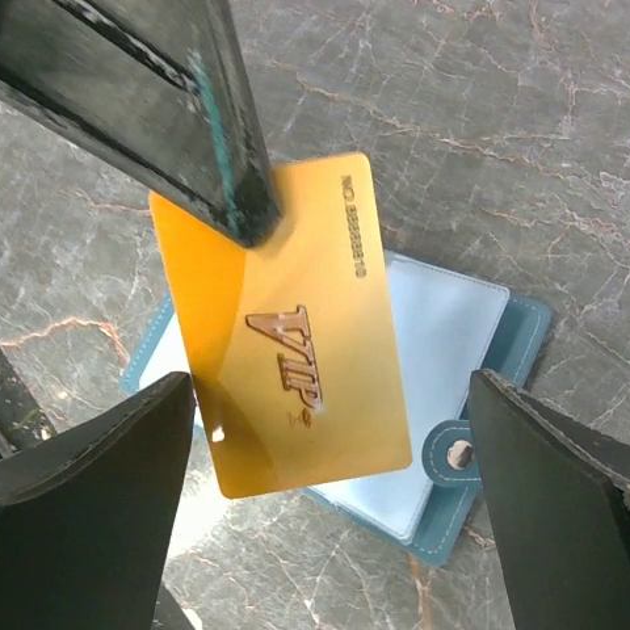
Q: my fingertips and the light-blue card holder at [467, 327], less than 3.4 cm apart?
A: No
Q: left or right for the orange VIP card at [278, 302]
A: Left
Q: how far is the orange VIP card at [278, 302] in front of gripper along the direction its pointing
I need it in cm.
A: 1.1 cm
